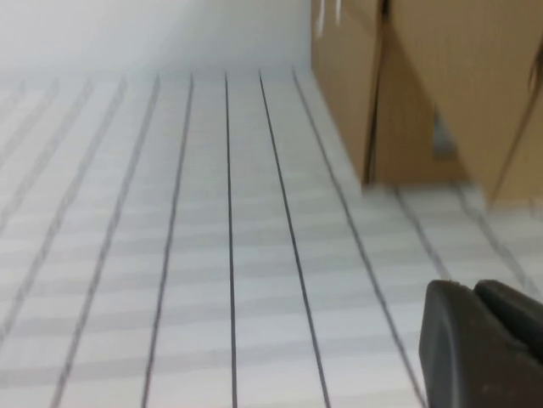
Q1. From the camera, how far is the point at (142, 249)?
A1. ~389 mm

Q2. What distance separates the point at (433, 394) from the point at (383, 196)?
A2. ~341 mm

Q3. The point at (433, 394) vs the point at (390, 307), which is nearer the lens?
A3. The point at (433, 394)

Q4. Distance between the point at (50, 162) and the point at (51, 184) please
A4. ~45 mm

